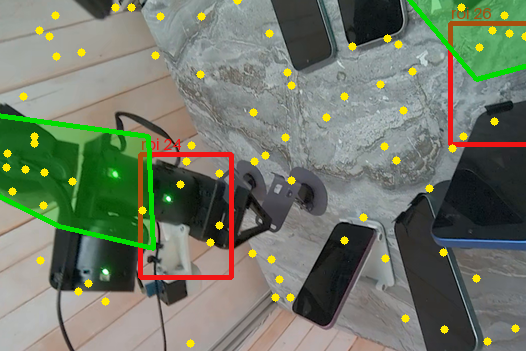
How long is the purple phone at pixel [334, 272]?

~15 cm

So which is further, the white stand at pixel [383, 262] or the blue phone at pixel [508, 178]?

The white stand

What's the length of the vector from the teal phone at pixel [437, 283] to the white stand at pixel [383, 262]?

~18 cm

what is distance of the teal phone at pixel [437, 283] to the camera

~33 cm

